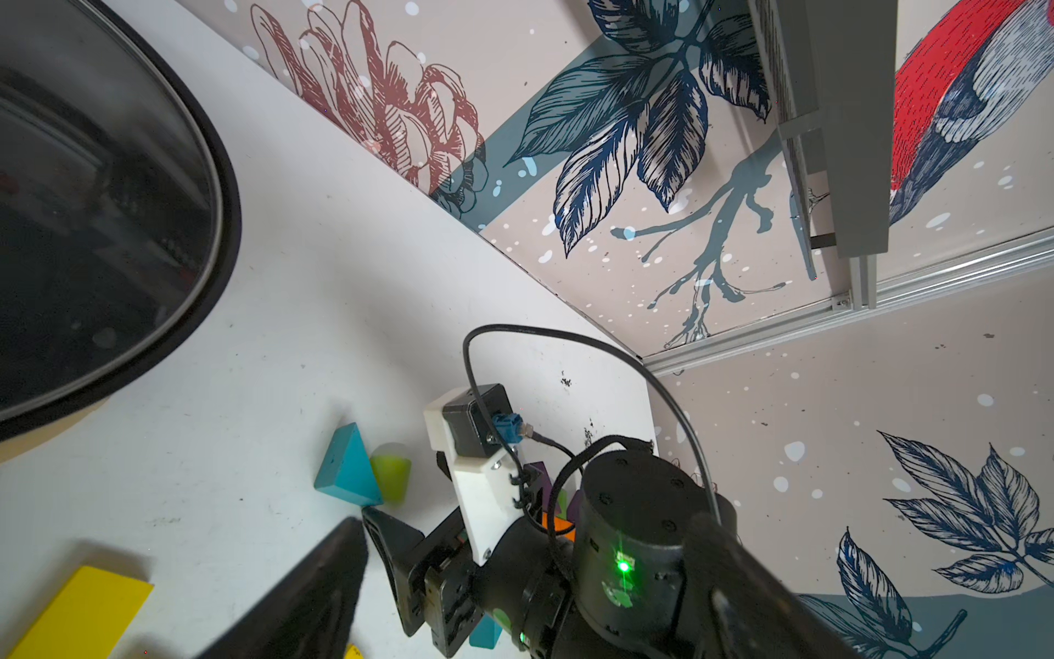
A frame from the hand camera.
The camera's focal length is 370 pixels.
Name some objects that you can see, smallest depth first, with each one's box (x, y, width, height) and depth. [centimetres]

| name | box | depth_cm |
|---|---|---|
| green block | [314, 423, 69, 83] | 24.8 |
| green block | [370, 451, 42, 53] | 29.0 |

